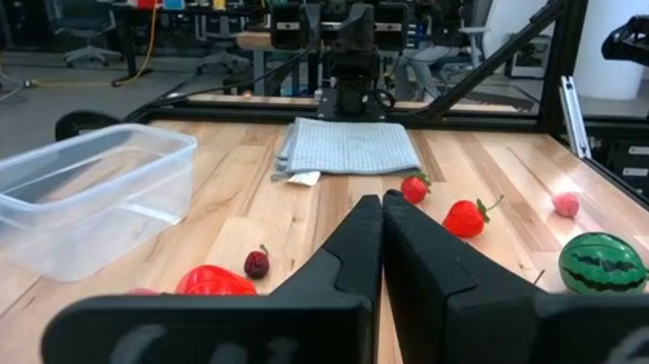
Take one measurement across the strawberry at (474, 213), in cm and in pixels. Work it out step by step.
Real size: about 3.6 cm
Edges: (456, 202), (487, 221)
Apparent size = sqrt((487 - 456)^2 + (221 - 202)^2) = 36 px
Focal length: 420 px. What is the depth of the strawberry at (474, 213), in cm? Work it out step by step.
Distance from the camera = focal length * real size / apparent size = 420 * 3.6 / 36 = 42.0 cm
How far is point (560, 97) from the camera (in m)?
0.75
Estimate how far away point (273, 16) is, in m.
0.58
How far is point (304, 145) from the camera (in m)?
0.66
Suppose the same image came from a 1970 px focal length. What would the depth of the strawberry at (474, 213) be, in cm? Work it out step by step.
Distance from the camera = focal length * real size / apparent size = 1970 * 3.6 / 36 = 197.0 cm
